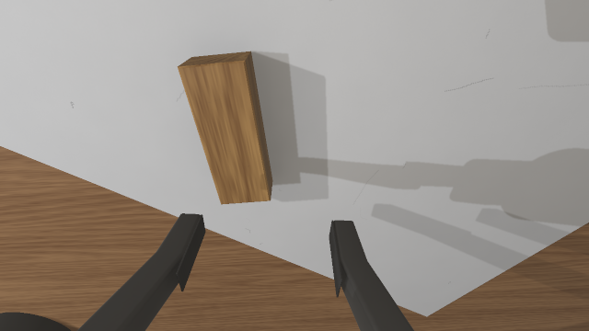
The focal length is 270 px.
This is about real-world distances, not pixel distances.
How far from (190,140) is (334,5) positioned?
11.3 cm

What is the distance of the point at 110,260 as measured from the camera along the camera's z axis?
0.241 metres

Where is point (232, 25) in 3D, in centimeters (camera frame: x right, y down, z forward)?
(-3.1, -7.1, 13.6)

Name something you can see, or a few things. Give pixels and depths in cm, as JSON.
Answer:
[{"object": "block", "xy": [229, 124], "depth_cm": 14.1}]

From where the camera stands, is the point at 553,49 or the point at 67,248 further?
the point at 67,248

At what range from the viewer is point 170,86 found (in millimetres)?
153

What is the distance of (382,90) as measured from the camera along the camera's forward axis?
0.507 ft

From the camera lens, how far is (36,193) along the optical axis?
0.198 meters

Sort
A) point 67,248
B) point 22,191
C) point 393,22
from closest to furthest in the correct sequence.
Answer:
1. point 393,22
2. point 22,191
3. point 67,248

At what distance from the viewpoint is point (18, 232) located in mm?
220

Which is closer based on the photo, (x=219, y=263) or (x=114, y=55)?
(x=114, y=55)

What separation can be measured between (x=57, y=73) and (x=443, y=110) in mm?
221

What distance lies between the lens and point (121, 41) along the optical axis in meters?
0.140

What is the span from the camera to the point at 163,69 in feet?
0.484

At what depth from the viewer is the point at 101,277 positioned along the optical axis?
254mm

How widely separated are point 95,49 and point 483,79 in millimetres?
212

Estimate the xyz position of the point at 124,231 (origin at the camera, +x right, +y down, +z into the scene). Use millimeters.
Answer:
(-139, 54, 220)
